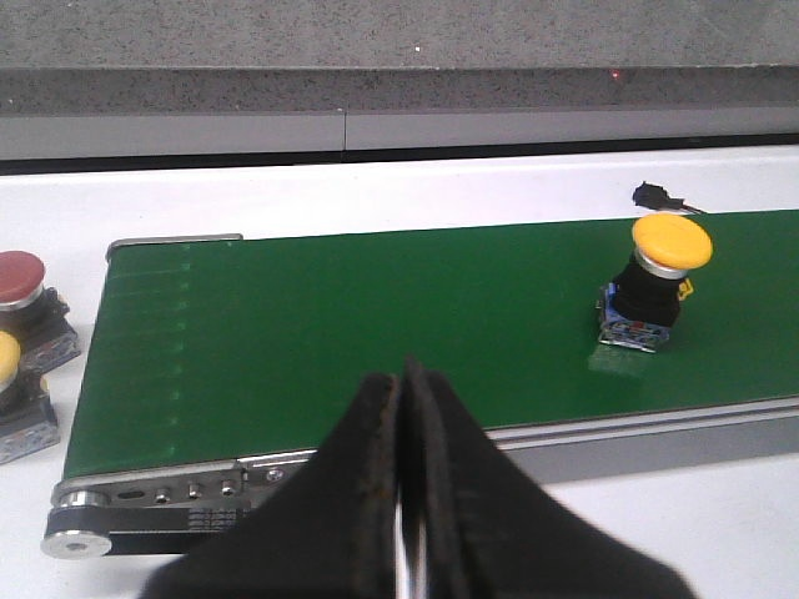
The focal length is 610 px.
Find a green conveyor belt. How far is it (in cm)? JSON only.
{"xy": [234, 348], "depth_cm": 32.7}
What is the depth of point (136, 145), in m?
0.52
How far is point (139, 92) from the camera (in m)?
0.48
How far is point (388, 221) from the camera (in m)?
0.51
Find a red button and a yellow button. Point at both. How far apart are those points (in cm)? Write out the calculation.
Red button: pixel (20, 267), depth ≈ 34.7 cm
Yellow button: pixel (672, 240), depth ≈ 31.3 cm
Offset in the image plane ≈ 35.2 cm
Depth offset = 34.7 - 31.3 = 3.4 cm
Distance = √(offset in the image plane² + depth offset²) = √(35.2² + 3.4²) = 35.4 cm
